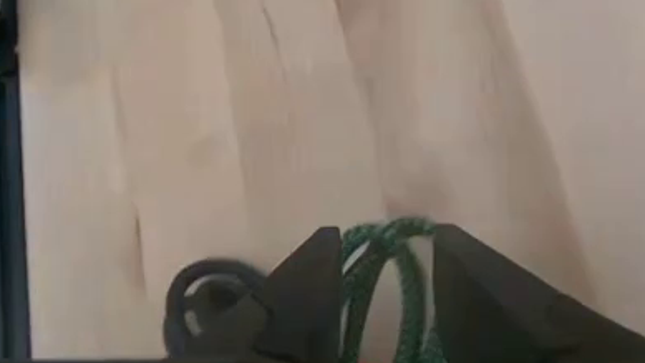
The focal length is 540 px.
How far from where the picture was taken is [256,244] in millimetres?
186

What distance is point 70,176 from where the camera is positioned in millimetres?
224

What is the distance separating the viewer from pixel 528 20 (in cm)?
16.3

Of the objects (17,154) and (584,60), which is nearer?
(584,60)

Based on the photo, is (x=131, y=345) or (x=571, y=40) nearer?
(x=571, y=40)

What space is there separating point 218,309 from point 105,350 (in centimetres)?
5.4

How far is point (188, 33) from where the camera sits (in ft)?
0.701

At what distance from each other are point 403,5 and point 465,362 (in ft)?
0.421

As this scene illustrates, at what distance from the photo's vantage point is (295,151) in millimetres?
187

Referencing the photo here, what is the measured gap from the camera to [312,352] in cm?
6.3

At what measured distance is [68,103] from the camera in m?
0.232

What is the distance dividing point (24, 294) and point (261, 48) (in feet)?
0.446

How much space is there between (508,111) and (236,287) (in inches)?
4.06

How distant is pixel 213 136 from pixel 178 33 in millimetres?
48

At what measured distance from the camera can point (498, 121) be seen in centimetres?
16.2

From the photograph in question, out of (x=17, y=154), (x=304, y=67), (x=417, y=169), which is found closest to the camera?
(x=417, y=169)

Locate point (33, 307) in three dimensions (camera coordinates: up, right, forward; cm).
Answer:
(-5.0, -11.4, 21.9)

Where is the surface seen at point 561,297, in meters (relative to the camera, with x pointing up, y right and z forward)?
(-0.016, 0.033, 0.074)

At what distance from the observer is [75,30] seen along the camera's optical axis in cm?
23.8

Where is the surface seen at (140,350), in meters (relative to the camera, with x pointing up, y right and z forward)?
(-0.060, -0.065, 0.197)

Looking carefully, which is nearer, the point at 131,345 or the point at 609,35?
the point at 609,35

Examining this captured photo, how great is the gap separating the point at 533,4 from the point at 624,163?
5.6cm

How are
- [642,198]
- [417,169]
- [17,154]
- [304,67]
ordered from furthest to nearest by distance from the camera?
1. [17,154]
2. [304,67]
3. [417,169]
4. [642,198]
